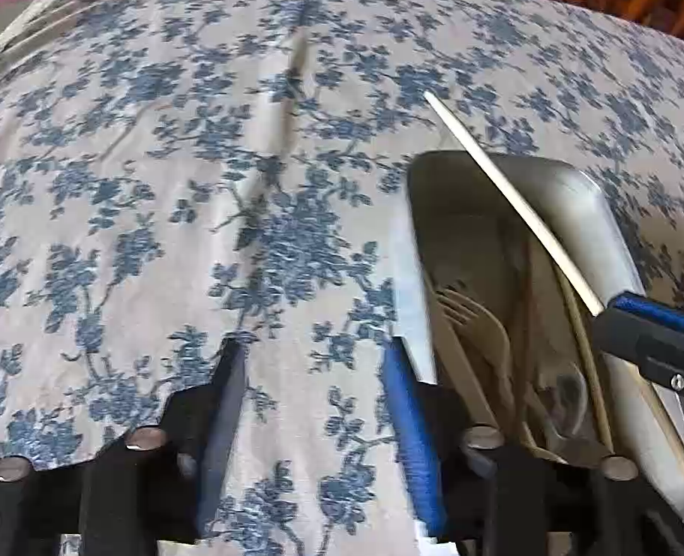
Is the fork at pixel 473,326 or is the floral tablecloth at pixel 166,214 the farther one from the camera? floral tablecloth
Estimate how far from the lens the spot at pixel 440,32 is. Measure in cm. 43.1
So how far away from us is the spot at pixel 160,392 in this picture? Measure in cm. 20.8
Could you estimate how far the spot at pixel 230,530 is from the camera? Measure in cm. 17.7
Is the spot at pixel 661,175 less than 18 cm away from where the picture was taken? no
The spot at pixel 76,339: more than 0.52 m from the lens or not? no
